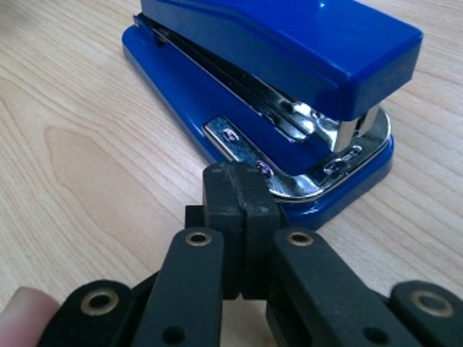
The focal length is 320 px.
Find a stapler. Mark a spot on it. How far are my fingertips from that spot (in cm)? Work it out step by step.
Where the fingertips would meet: at (229, 191), depth ≈ 11.2 cm
Stapler: at (272, 74), depth ≈ 7.9 cm
Ahead = object depth − fingertip depth = 7.9 − 11.2 = -3.3 cm
Right of the fingertips ≈ 0.8 cm
Down from the fingertips ≈ -3.1 cm
Straight-line distance = √(ahead² + right² + down²) = √((-3.3)² + 0.8² + (-3.1)²) = 4.6 cm
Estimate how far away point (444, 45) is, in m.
0.140
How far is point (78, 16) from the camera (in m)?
0.195
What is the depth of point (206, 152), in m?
0.120
